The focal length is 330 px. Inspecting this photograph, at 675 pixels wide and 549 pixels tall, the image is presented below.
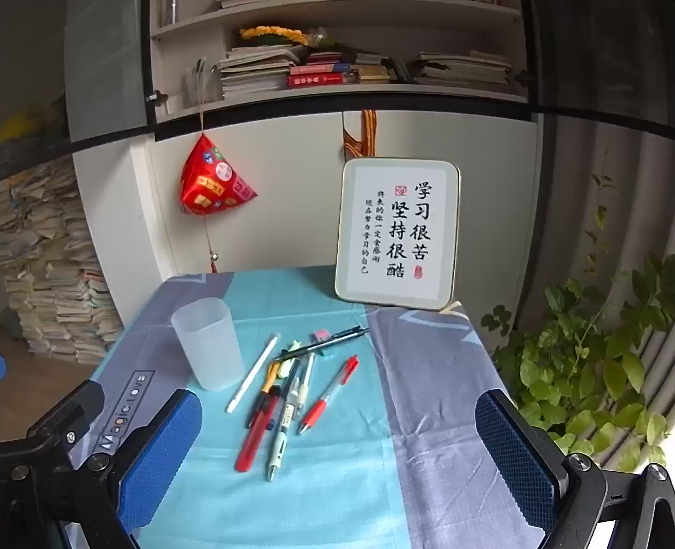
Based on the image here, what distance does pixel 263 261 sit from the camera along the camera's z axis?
35.14 inches

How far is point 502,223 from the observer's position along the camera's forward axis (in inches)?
32.84

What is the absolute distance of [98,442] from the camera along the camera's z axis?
0.924 feet

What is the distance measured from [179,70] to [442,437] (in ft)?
3.363

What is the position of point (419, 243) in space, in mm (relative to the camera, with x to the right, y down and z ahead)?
(128, -50, 502)

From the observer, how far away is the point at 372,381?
14.98 inches

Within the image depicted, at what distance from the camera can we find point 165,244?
87.0 centimetres

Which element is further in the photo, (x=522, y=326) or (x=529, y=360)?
(x=522, y=326)

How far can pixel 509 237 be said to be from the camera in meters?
0.854

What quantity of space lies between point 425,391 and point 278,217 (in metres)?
0.613

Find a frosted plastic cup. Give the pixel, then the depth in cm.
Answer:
[208,345], 34.7 cm

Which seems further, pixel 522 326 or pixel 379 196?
pixel 522 326

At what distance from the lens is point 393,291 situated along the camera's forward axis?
20.35 inches

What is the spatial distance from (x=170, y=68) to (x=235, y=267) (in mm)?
634

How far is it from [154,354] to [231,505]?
28.6 centimetres

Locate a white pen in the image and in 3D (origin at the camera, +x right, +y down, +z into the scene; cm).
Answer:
(253, 373), at (-10.7, 12.5, 39.7)

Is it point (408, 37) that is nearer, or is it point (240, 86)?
point (240, 86)

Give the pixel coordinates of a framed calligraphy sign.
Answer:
(399, 233)

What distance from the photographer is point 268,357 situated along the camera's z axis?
0.429 meters

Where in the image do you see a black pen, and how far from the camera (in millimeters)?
[324, 342], 423 millimeters

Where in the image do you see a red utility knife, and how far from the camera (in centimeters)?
(258,433), 30.9 centimeters

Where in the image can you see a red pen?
(330, 394)

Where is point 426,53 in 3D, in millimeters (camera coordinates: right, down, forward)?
(242, -615, 736)
